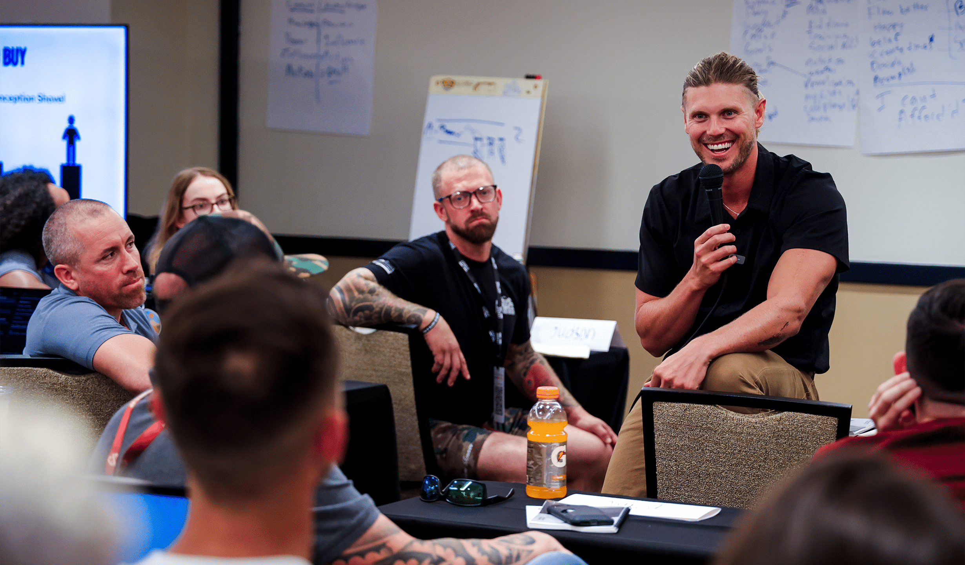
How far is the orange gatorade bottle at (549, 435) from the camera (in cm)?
664.4
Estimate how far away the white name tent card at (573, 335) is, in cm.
792.3
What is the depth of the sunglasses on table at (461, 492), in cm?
655.8
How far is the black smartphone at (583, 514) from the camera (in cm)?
640.5
